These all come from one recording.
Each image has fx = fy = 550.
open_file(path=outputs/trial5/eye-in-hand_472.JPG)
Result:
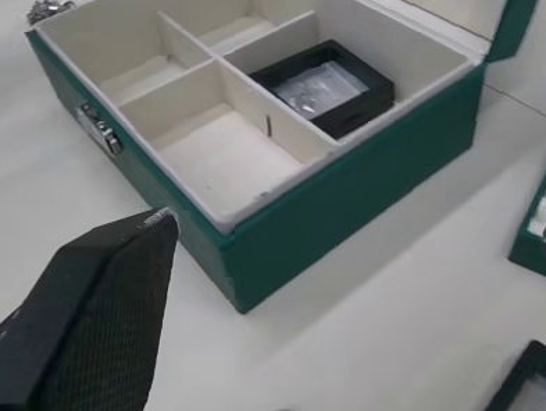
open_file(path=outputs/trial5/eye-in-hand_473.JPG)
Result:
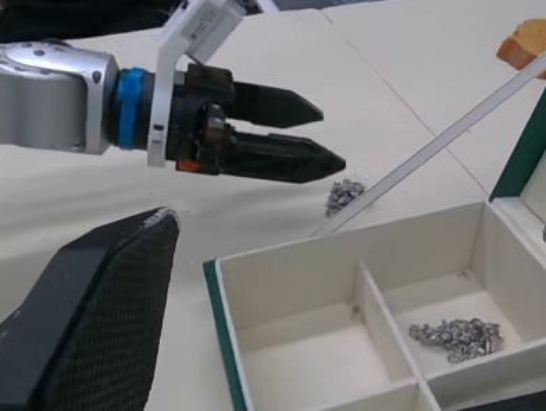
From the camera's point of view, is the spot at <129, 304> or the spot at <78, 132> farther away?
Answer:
The spot at <78, 132>.
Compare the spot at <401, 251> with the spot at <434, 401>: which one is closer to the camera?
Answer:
The spot at <434, 401>.
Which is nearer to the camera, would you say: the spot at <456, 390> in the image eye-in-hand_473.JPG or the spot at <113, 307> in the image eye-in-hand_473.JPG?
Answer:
The spot at <113, 307> in the image eye-in-hand_473.JPG.
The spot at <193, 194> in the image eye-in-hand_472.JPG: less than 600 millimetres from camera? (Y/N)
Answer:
Y.
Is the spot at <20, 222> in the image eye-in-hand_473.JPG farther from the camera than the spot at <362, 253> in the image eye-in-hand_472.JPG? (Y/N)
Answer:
Y.
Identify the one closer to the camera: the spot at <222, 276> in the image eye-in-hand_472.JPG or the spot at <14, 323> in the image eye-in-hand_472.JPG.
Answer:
The spot at <14, 323> in the image eye-in-hand_472.JPG.
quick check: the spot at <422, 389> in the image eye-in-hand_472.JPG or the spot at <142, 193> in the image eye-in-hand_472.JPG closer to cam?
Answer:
The spot at <422, 389> in the image eye-in-hand_472.JPG.
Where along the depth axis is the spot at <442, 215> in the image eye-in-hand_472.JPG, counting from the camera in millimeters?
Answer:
282 millimetres.
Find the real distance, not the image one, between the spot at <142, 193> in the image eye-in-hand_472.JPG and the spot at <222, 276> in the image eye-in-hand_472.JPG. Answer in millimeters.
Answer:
89 millimetres.
